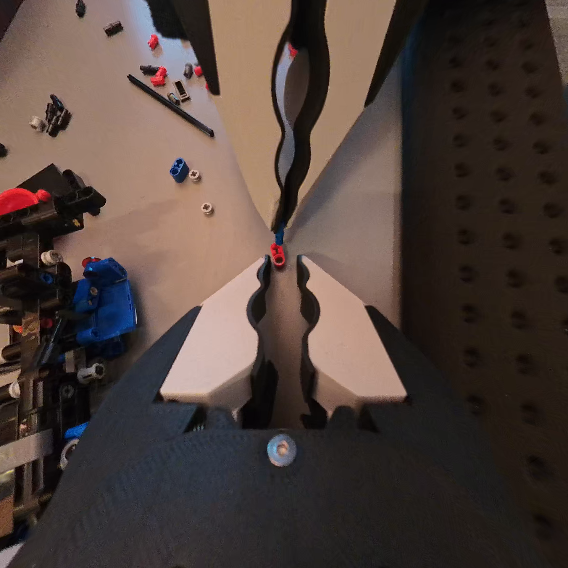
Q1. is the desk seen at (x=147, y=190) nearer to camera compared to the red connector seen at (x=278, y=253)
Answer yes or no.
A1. no

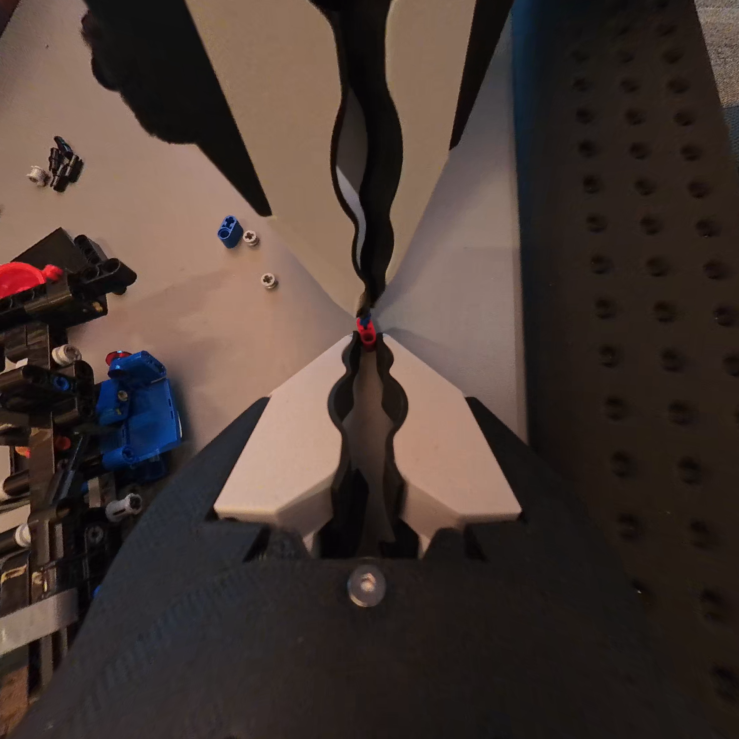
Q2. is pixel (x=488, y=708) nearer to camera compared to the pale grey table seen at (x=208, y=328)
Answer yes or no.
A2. yes

